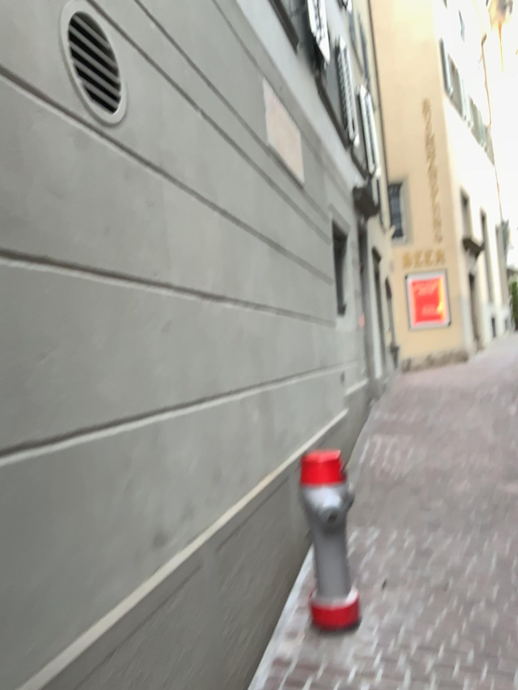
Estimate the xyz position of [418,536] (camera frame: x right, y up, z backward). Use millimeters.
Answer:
(979, -1198, -3604)

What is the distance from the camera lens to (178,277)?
2127 mm

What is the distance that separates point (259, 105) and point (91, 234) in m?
2.45

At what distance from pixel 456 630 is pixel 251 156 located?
2.63m

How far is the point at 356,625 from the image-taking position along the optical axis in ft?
8.63

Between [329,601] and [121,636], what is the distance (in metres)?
1.40

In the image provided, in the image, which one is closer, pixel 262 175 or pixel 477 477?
pixel 262 175

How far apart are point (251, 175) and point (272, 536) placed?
6.42 ft

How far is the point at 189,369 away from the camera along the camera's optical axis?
212 cm

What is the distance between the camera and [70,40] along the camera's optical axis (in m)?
1.63

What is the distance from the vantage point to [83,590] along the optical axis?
135 centimetres

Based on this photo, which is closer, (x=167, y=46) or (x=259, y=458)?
(x=167, y=46)

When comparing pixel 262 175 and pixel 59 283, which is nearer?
pixel 59 283

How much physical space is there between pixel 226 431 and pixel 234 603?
67 centimetres

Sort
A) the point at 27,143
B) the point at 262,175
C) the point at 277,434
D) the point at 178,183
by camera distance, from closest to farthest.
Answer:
the point at 27,143 < the point at 178,183 < the point at 277,434 < the point at 262,175

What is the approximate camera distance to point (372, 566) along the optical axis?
3213 mm

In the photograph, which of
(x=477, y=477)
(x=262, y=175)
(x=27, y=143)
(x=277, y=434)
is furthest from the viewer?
(x=477, y=477)

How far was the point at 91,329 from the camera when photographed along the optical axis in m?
1.52

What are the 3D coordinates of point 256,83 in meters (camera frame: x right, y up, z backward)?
(-0.02, 1.62, -3.63)

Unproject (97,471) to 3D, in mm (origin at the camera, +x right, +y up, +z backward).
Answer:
(-410, -324, -1466)

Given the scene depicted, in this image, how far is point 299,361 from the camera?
157 inches

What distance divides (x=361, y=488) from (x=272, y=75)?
3.16 m

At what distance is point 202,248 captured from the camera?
2.41m
